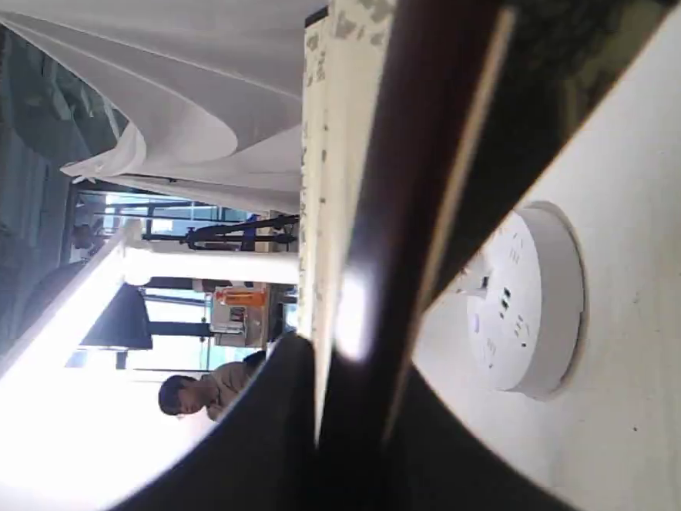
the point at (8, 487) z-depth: 3.71 m.
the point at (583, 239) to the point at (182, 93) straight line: 2.07 m.
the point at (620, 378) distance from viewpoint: 0.45 m.
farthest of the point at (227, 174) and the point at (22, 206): The point at (22, 206).
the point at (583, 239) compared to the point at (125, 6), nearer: The point at (583, 239).
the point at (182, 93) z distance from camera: 2.36 m.
